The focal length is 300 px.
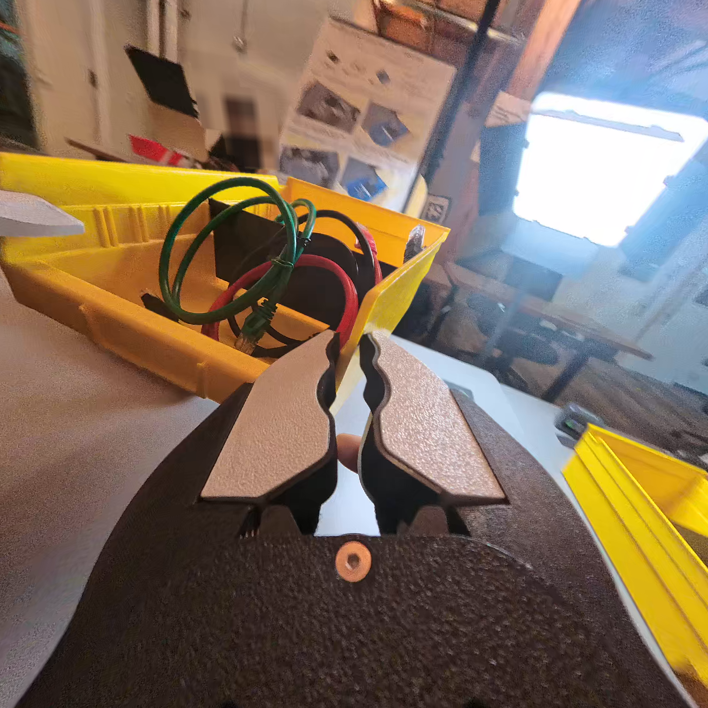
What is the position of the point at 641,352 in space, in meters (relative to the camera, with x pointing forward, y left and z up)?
(1.706, -1.651, 0.007)

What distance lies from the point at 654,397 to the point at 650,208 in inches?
184.65

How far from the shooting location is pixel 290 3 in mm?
3582

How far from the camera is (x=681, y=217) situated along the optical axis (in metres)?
0.422

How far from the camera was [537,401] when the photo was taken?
2.531 ft

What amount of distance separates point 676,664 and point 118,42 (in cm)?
628.1

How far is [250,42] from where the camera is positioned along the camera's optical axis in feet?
12.455

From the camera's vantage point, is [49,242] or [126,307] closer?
[126,307]

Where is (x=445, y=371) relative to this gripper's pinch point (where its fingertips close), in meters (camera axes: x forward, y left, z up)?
(0.560, -0.217, -0.049)

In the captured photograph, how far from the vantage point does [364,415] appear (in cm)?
46.6

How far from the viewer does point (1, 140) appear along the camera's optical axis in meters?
3.979

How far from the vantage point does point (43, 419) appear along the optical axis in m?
0.296

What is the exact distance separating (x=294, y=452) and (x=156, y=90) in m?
2.462

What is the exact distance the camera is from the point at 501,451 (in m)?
0.073

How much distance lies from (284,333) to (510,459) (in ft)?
0.700

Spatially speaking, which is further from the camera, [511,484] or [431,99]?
[431,99]

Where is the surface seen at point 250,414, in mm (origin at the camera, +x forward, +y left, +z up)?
(84, 29, -17)

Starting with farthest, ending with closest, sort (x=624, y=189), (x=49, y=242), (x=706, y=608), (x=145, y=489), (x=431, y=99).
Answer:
1. (x=431, y=99)
2. (x=624, y=189)
3. (x=706, y=608)
4. (x=49, y=242)
5. (x=145, y=489)

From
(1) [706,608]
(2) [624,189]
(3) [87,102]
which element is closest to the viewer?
(1) [706,608]

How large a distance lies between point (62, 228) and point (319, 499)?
0.206 m

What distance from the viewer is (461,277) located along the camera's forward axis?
1749 millimetres

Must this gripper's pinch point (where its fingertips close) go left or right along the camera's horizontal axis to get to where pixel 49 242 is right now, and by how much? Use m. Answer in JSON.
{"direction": "left", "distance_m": 0.182}

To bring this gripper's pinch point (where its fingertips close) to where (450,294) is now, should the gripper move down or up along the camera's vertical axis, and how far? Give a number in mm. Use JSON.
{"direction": "up", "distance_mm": 372}

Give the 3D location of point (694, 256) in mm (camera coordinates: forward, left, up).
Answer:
(3894, -4459, 1283)

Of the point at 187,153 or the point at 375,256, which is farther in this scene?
the point at 187,153

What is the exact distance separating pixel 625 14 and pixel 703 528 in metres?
4.837

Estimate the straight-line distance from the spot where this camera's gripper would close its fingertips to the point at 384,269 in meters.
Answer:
0.151
